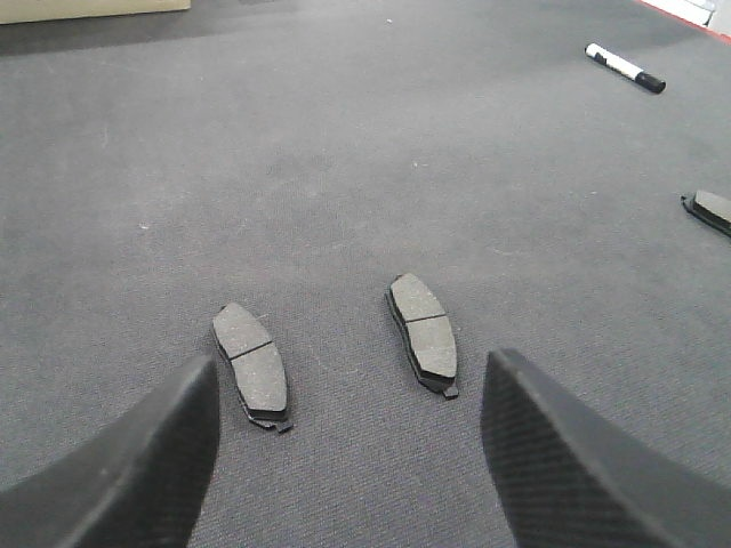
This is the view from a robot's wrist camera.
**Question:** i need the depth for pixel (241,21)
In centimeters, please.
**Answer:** around 89.9 centimeters

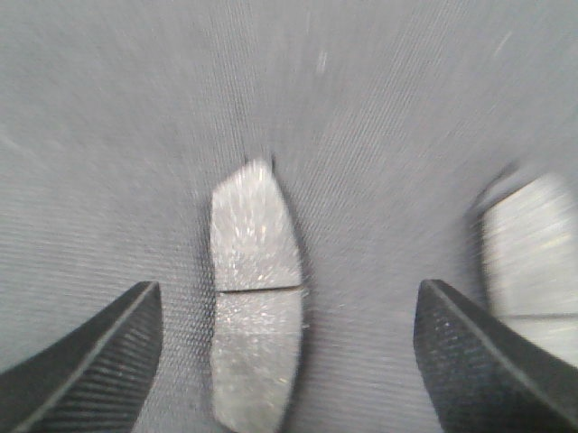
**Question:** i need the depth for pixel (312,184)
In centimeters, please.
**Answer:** around 18.6 centimeters

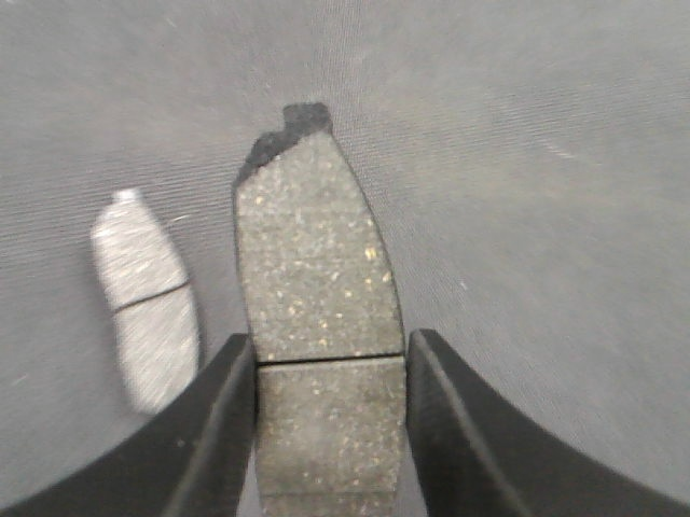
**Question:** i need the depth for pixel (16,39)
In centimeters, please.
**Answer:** around 28.4 centimeters

